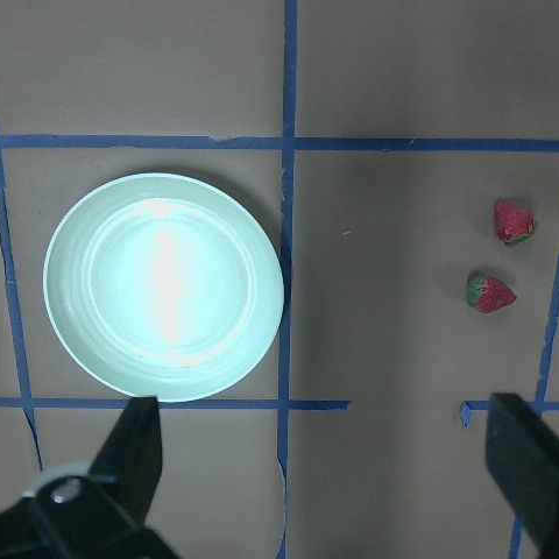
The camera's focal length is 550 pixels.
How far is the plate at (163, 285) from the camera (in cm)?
45.1
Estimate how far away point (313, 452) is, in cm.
52.2
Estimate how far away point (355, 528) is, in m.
0.548
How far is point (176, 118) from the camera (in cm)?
43.2
